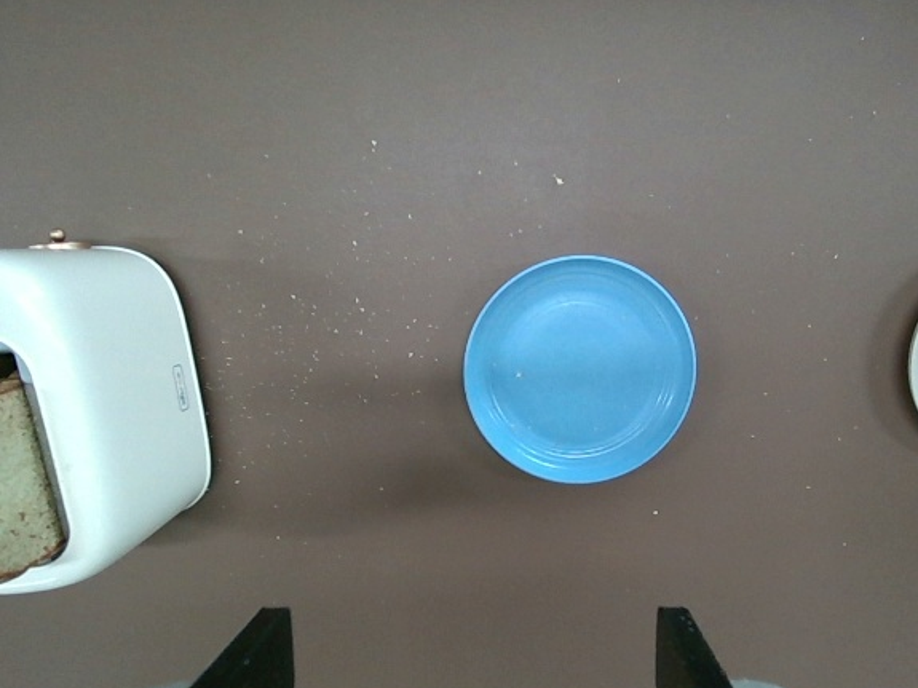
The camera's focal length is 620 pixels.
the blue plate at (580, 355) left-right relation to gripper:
right
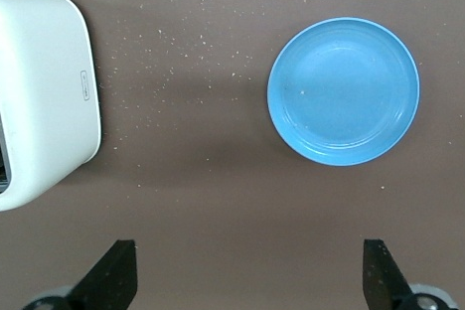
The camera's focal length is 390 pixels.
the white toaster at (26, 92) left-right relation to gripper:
left
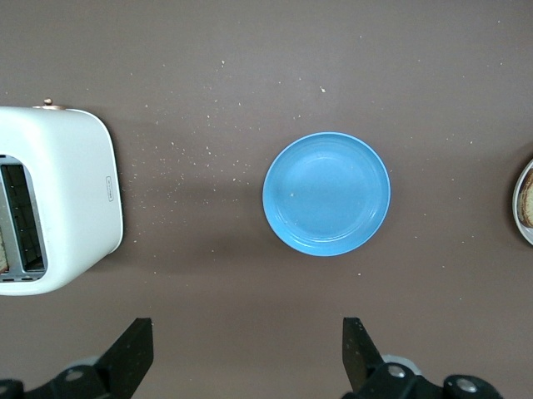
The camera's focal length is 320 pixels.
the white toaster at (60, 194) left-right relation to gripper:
left
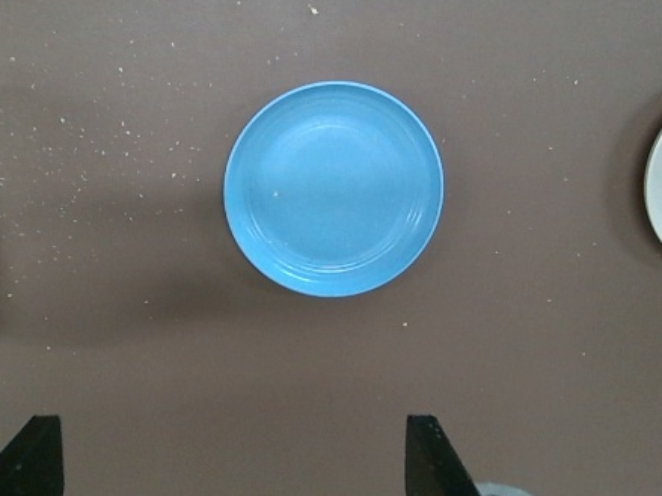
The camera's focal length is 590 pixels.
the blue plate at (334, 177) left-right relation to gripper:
right
